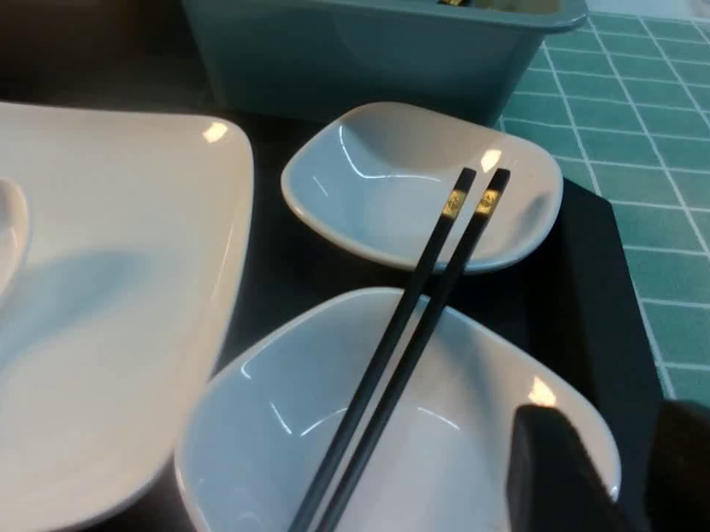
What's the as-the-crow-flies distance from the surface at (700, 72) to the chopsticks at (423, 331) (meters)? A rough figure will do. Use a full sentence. A string stretched from the surface at (700, 72) to the chopsticks at (423, 331) would measure 0.39 m.
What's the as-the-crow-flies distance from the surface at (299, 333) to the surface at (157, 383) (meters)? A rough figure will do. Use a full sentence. A string stretched from the surface at (299, 333) to the surface at (157, 383) would measure 0.05 m.
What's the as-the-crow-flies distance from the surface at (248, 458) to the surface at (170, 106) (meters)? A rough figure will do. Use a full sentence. A string stretched from the surface at (248, 458) to the surface at (170, 106) would measure 0.25 m.
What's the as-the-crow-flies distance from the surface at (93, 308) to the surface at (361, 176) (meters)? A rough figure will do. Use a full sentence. A string stretched from the surface at (93, 308) to the surface at (361, 176) would measure 0.15 m.
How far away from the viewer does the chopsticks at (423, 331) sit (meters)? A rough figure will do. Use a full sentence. The chopsticks at (423, 331) is at a depth of 0.24 m.
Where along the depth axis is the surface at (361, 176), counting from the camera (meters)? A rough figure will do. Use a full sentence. The surface at (361, 176) has a depth from the camera of 0.35 m.
